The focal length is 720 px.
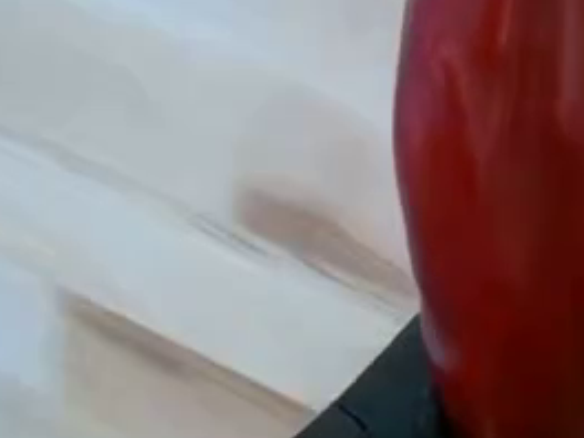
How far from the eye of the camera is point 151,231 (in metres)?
0.215

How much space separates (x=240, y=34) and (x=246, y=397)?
0.102 metres

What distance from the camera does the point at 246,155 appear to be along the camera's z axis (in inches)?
7.54

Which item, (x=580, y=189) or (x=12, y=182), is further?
(x=12, y=182)

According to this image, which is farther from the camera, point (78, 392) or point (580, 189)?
point (78, 392)

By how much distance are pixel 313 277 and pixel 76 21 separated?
3.70 inches

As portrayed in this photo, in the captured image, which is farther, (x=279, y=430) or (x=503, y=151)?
(x=279, y=430)

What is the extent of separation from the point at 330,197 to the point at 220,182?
0.108 ft

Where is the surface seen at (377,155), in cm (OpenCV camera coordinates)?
(2.1, -1.5, 17.2)

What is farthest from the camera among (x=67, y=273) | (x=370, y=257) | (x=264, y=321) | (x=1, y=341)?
(x=1, y=341)

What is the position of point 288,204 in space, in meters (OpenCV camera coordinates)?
(0.000, -0.004, 0.189)

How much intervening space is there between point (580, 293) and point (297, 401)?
143 mm

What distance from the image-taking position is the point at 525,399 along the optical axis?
74 millimetres

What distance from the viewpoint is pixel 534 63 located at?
0.224 ft

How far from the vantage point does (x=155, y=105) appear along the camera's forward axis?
202 millimetres

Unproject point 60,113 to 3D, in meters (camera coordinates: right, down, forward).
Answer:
(-0.063, -0.030, 0.221)

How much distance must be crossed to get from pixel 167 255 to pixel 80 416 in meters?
0.074

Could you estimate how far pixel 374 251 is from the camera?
0.180 meters

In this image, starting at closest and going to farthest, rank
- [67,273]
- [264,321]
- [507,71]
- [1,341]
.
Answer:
1. [507,71]
2. [264,321]
3. [67,273]
4. [1,341]

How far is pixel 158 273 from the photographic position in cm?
21.9

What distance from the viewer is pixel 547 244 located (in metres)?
0.071

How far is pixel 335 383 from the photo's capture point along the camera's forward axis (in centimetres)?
19.8

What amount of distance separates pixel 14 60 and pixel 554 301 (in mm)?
191
